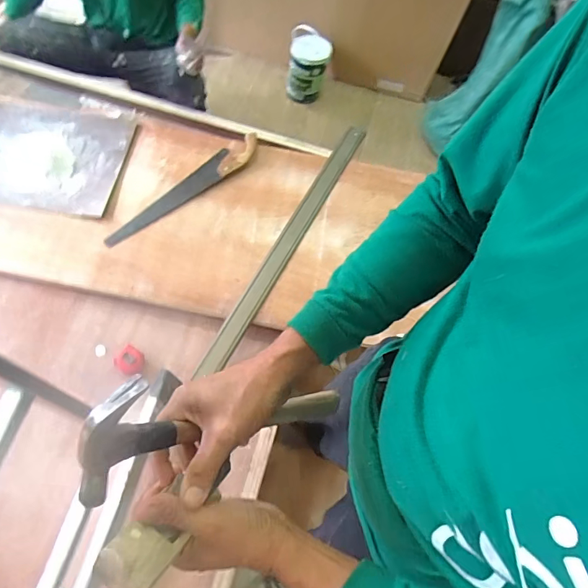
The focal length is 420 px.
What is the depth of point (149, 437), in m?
0.404
